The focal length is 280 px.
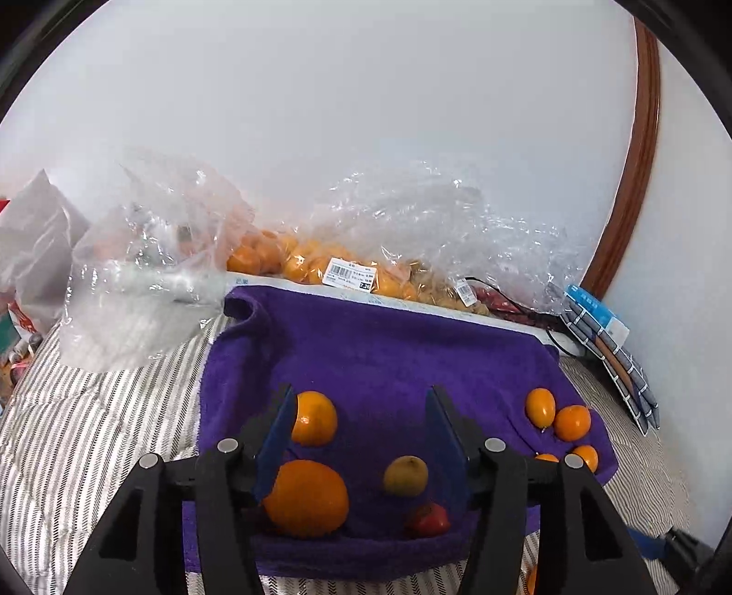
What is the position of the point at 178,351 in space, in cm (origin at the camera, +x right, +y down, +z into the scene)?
(-15.3, 4.2, 19.2)

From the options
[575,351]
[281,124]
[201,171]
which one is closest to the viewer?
[201,171]

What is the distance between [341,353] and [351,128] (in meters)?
0.291

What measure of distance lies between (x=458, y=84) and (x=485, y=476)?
46.2 centimetres

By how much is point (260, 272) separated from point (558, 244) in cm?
55.8

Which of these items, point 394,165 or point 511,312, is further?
point 511,312

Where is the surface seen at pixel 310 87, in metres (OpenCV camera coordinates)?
(-0.069, -0.276, 0.290)

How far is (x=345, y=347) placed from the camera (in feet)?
0.810

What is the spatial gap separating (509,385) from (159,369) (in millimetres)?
326

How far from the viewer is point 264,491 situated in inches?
2.55

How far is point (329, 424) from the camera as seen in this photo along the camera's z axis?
154 mm

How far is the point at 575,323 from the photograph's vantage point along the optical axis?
1.175ft

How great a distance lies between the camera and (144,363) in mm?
168

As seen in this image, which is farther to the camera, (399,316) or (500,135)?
(500,135)

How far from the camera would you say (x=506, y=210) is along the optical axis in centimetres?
44.1

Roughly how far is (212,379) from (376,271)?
9.00 inches

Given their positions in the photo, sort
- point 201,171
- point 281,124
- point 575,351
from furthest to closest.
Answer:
1. point 575,351
2. point 281,124
3. point 201,171

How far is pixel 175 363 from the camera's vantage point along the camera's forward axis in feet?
0.594

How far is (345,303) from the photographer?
0.835ft

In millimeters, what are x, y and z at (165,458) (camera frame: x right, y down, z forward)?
(-122, 95, 118)

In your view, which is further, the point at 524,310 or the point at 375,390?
the point at 524,310

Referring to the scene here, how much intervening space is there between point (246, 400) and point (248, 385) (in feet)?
0.040

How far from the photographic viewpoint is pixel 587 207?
1.544 ft
